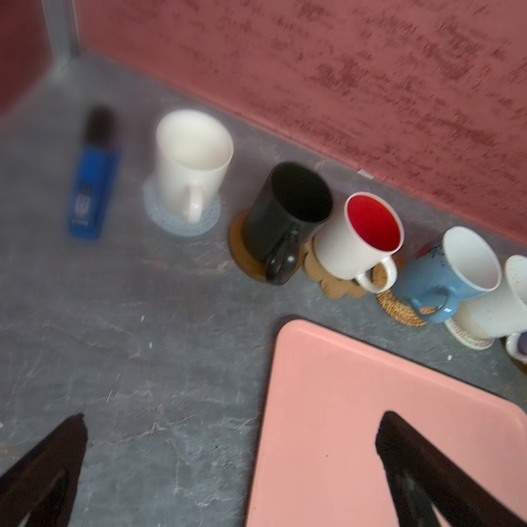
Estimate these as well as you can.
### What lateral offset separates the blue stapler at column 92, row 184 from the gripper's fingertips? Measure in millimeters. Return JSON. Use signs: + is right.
{"right_mm": -152}

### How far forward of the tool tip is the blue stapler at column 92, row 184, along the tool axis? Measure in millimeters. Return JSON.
{"value_mm": 275}

